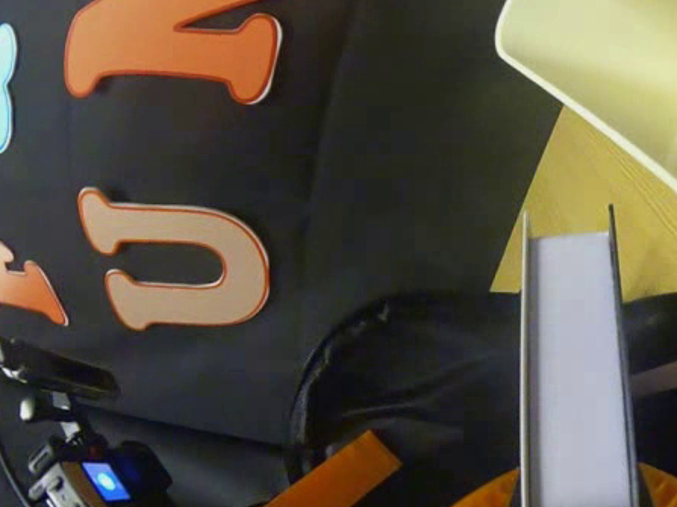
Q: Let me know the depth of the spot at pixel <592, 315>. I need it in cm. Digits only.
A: 13.3
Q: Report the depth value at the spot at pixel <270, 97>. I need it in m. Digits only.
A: 0.576
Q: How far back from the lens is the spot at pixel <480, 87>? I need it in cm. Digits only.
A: 57.0
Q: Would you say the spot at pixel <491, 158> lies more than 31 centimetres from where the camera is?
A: Yes
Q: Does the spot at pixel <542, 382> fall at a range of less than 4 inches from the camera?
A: No
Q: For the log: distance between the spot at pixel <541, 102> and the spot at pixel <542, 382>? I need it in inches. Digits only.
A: 22.3
